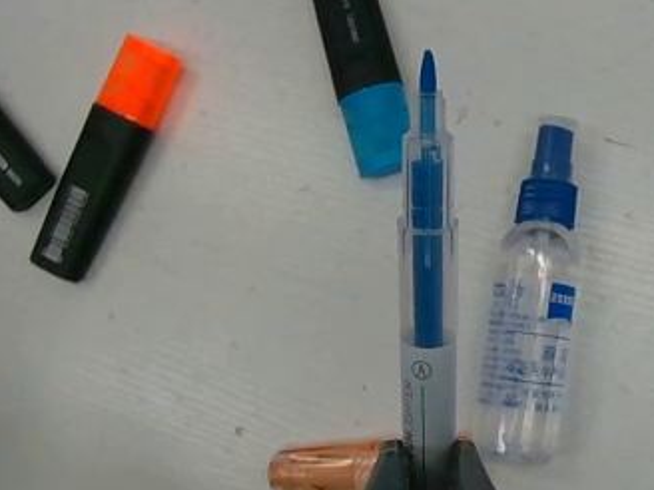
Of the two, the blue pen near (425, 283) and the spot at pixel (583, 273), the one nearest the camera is the blue pen near (425, 283).
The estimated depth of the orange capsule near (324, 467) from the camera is 0.309 m.
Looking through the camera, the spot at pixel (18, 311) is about 0.361 m away.
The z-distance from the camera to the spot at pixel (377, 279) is 0.324 m.
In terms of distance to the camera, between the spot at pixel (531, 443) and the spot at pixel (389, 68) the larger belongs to the spot at pixel (389, 68).
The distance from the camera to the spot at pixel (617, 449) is 0.291 m.
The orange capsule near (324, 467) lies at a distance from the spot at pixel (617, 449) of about 0.117 m.
